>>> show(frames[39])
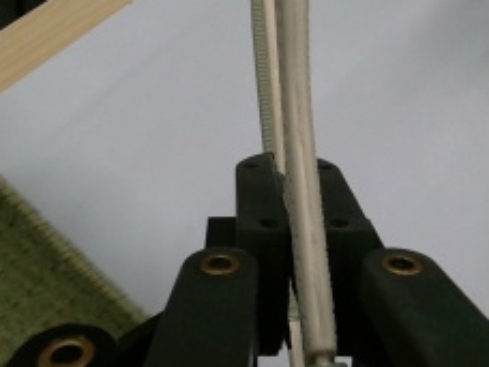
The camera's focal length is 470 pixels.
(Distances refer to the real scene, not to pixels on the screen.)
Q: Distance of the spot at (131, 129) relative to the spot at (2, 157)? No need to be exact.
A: Around 11cm
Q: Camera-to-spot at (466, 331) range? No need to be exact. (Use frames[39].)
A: Around 6cm
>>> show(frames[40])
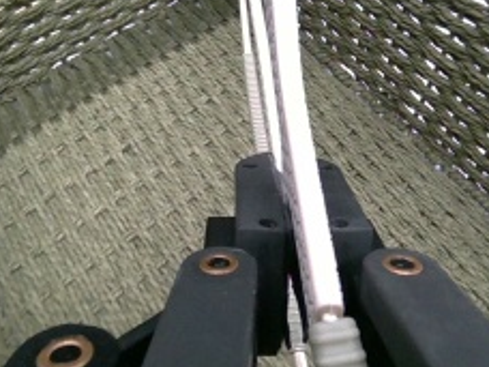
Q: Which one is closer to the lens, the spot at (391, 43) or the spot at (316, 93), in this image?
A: The spot at (391, 43)
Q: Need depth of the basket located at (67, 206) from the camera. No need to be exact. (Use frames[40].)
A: Around 27cm
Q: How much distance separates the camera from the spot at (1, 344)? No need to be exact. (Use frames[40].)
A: Around 23cm
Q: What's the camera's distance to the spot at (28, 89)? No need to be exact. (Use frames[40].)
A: Around 31cm
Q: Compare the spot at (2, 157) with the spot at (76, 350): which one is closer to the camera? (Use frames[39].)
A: The spot at (76, 350)
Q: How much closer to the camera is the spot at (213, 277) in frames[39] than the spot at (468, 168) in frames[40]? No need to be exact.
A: 18cm
